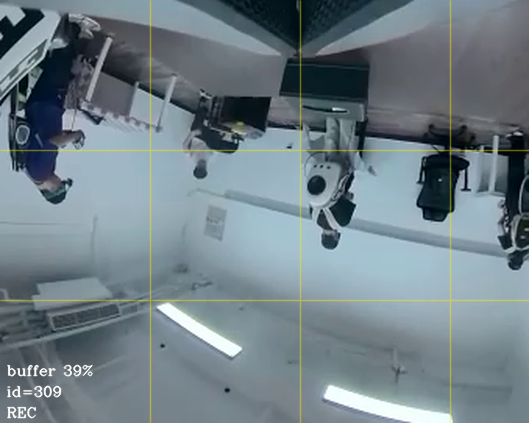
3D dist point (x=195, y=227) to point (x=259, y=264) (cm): 158
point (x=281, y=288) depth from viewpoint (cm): 397
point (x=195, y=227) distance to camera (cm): 482
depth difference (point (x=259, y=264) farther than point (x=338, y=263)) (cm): 62
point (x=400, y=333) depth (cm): 307
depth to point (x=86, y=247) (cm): 328
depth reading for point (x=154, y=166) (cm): 396
